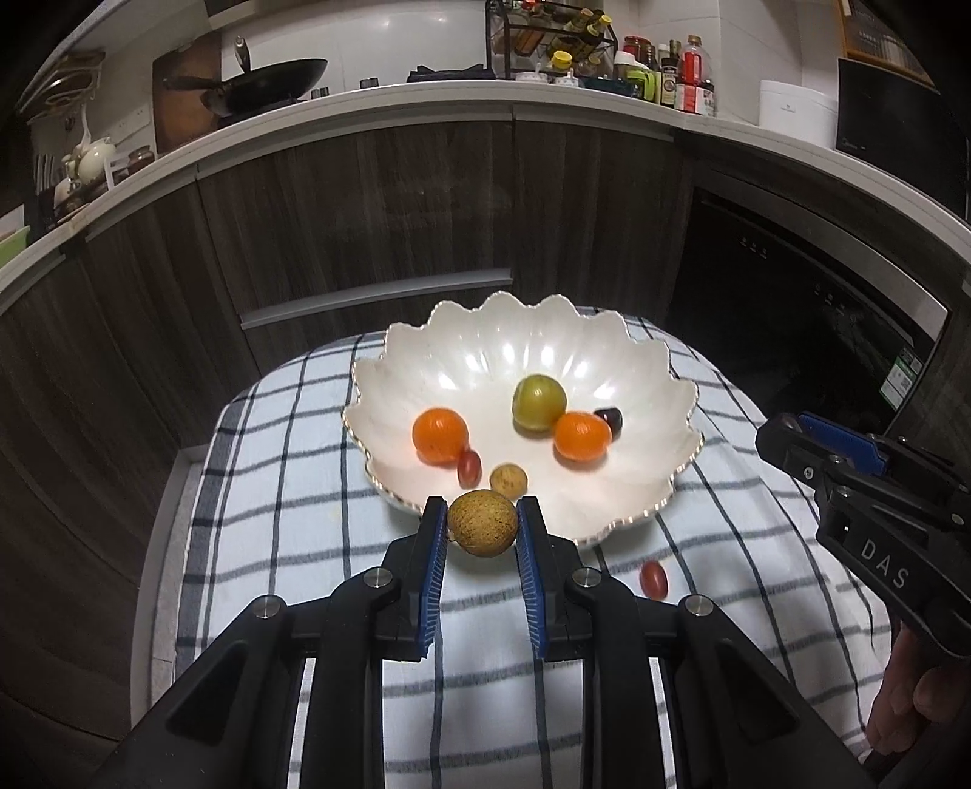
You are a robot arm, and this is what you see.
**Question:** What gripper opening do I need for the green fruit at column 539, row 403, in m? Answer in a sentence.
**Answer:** The true width of the green fruit at column 539, row 403 is 0.045 m.

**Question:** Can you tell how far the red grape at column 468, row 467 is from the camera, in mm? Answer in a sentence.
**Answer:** The camera is separated from the red grape at column 468, row 467 by 280 mm.

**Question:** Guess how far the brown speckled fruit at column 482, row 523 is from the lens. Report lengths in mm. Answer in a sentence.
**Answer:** The brown speckled fruit at column 482, row 523 appears at a camera distance of 108 mm.

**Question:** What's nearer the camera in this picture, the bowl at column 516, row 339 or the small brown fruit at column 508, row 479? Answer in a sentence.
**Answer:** Out of the bowl at column 516, row 339 and the small brown fruit at column 508, row 479, closest to the camera is the small brown fruit.

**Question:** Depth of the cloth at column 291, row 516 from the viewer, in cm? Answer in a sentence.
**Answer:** The camera is separated from the cloth at column 291, row 516 by 26.6 cm.

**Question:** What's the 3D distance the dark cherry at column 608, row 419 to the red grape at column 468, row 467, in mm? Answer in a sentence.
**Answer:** The distance of the dark cherry at column 608, row 419 from the red grape at column 468, row 467 is about 125 mm.

